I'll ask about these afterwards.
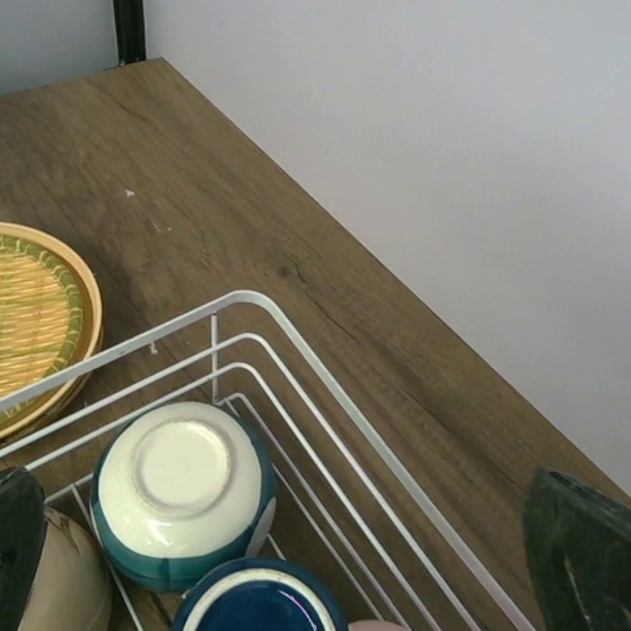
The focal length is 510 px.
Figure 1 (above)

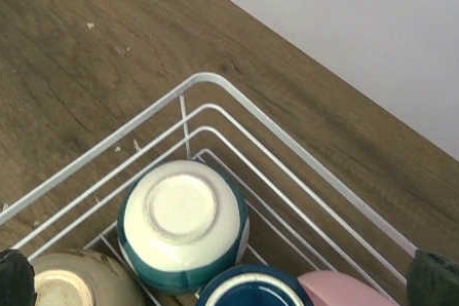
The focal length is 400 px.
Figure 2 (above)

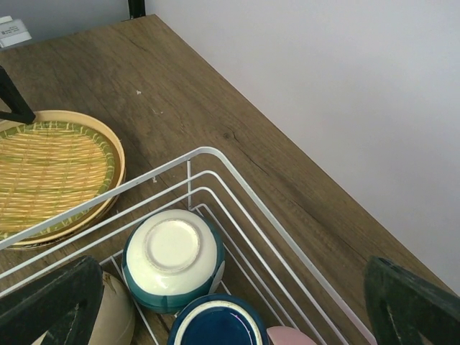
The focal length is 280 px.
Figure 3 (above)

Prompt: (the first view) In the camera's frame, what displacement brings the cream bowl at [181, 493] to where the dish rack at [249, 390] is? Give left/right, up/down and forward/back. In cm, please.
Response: Right 3.0 centimeters, up 3.7 centimeters and forward 13.1 centimeters.

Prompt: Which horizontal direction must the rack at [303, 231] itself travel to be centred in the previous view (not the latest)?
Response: Left.

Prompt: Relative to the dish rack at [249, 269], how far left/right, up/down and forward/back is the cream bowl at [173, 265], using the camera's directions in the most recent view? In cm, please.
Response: Left 8.1 centimeters, up 3.4 centimeters and back 8.9 centimeters.

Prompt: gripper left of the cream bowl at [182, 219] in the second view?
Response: No.

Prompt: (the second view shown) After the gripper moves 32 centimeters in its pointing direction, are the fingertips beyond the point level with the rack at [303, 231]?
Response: Yes.

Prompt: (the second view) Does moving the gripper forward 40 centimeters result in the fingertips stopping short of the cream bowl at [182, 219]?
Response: No.

